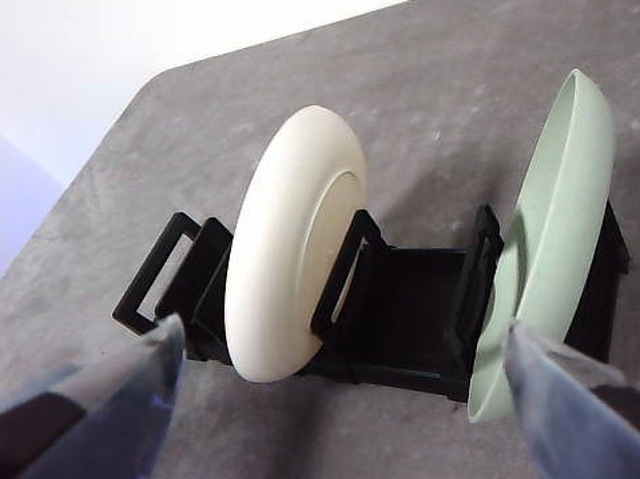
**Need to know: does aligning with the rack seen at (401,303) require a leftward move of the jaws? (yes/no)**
No.

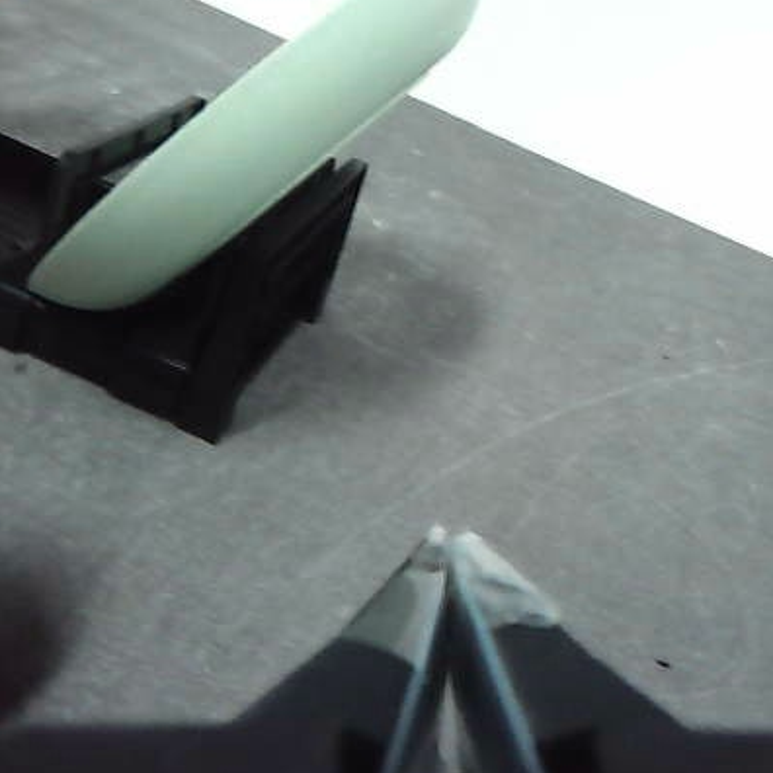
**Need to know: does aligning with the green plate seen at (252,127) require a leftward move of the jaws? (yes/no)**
Yes.

